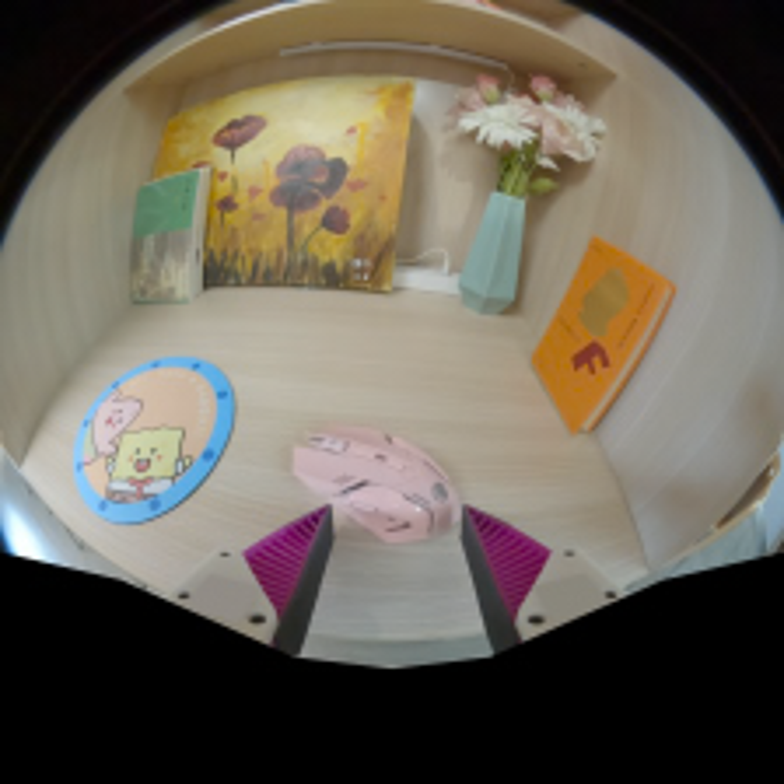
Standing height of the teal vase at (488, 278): 187 millimeters
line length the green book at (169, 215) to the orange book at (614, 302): 637 millimeters
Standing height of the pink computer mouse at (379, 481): 40 millimeters
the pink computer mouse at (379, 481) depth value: 183 millimeters
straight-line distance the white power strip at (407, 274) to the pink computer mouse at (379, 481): 403 millimeters
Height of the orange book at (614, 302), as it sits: 178 millimeters
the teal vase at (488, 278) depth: 415 millimeters
